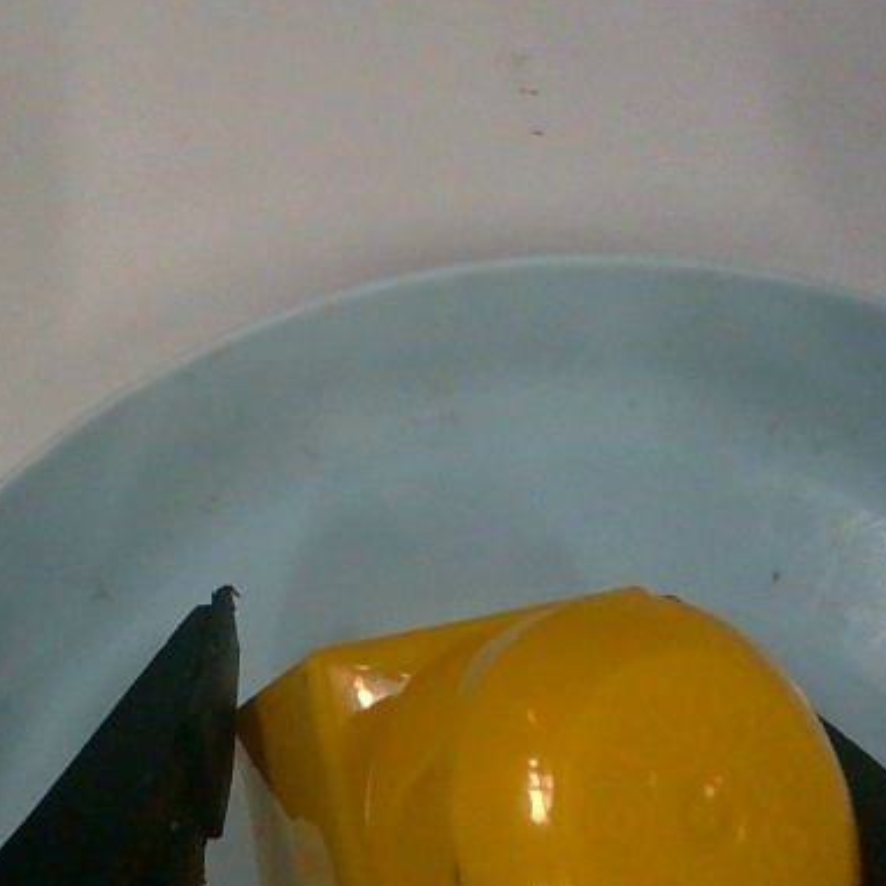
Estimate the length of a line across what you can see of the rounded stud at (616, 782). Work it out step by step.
True size ≈ 3.4 cm
Edge pixels: (368, 782), (842, 782)
Apparent size = 842 − 368 = 474 px
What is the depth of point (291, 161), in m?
0.150
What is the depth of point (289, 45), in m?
0.160
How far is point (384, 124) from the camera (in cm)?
15.2
